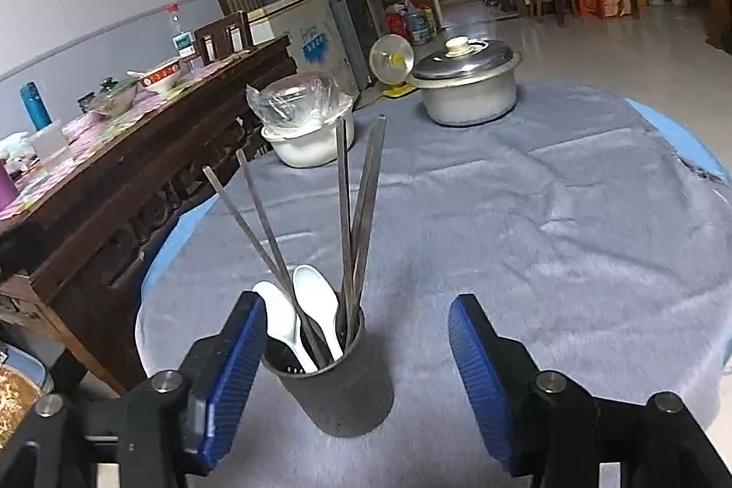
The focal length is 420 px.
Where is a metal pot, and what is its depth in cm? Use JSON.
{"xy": [469, 86], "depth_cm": 66.5}
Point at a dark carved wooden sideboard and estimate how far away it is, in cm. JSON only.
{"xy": [106, 221], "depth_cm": 57.4}
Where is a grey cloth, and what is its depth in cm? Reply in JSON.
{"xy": [606, 255], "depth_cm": 36.6}
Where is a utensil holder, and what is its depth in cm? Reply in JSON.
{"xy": [348, 397], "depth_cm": 26.8}
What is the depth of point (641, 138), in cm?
50.9
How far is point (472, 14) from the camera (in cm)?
463.4
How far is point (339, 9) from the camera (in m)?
2.942
